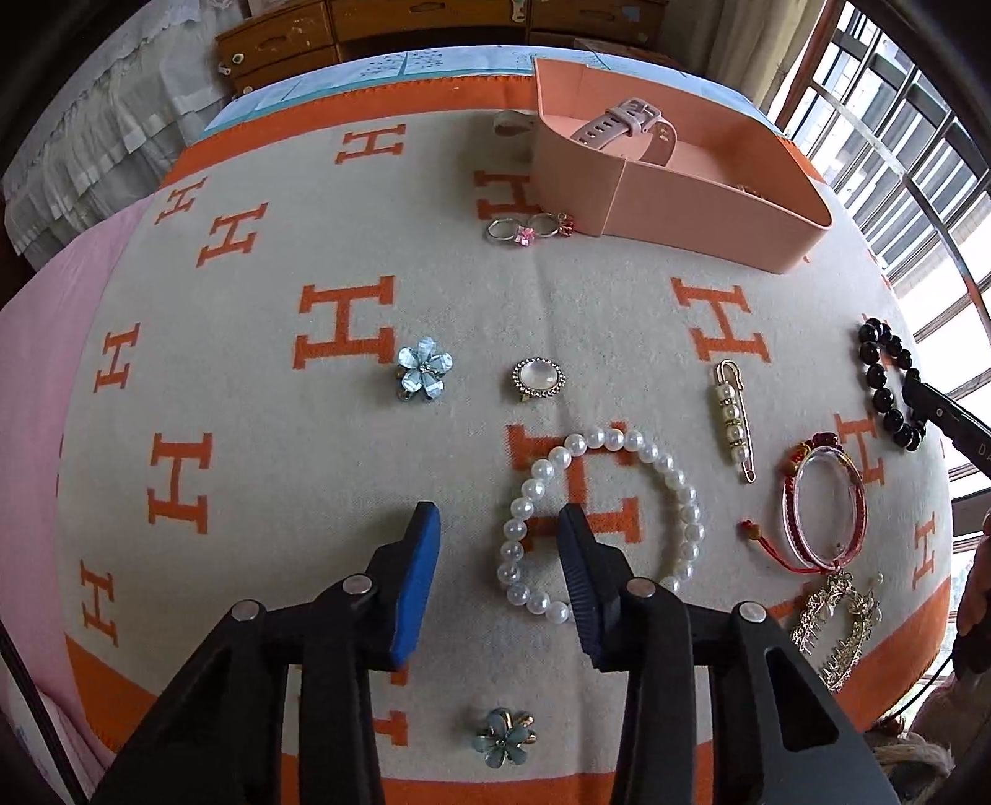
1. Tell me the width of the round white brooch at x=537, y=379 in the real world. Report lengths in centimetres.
1.9 cm
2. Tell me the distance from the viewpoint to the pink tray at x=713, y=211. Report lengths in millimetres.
136 mm
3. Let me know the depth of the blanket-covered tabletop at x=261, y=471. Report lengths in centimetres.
13.0 cm
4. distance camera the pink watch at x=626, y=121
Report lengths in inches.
4.8 in
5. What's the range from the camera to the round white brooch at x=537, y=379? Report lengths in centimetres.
13.9 cm
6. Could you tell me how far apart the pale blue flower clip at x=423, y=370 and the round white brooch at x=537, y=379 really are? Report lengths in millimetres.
42 mm
